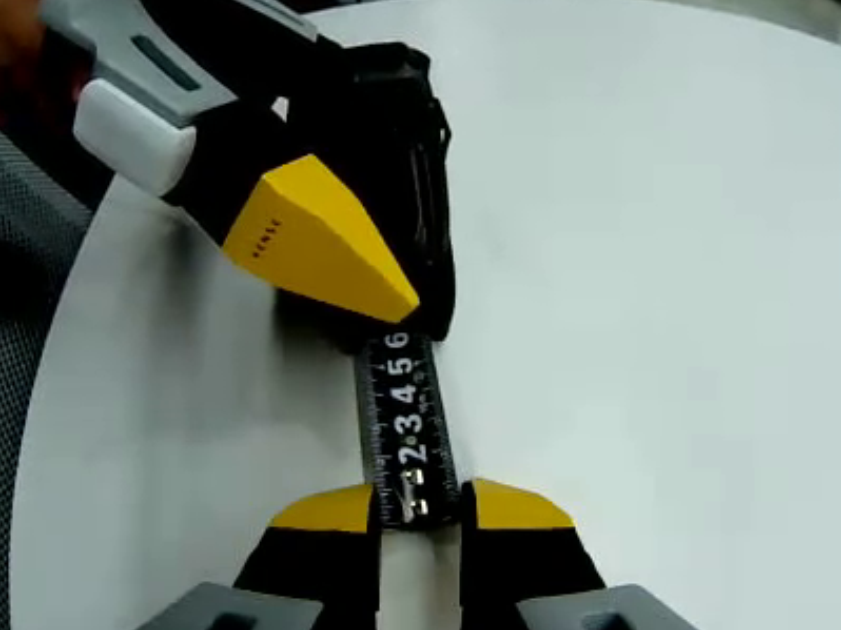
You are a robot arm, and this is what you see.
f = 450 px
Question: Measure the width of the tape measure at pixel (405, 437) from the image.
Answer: 2.5 centimetres.

